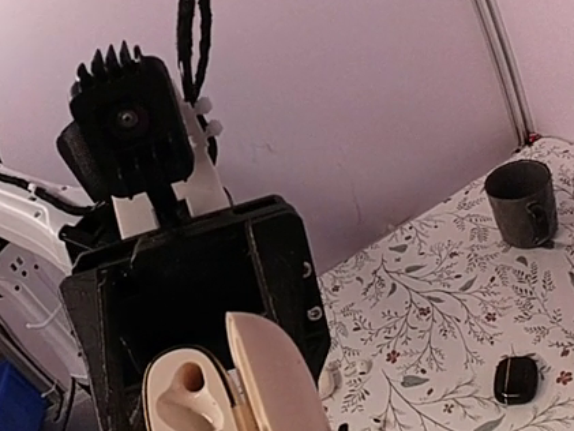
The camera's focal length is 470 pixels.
Input: Camera distance of pixel (7, 430)? Round it. Tell me briefly.
Output: Estimated at 63 cm.
Input: Check the photo: how much farther is pixel (337, 364) than pixel (483, 407)? Round it. Tell me briefly.
Output: Pixel (337, 364) sits 15 cm further back.
Input: Please tell me the depth of pixel (402, 0) as seen from the camera. Round it. Tell me briefly.
Output: About 67 cm from the camera.
Input: For this image, determine the depth of pixel (424, 101). Round it. Tell me briefly.
Output: Somewhere near 74 cm.
Input: From the viewpoint of this shot, is pixel (216, 49) under 30 cm away?
Output: no
Input: I want to know how far pixel (445, 382) is from the camera. Round it. Tell me briefly.
Output: 46 cm or so.
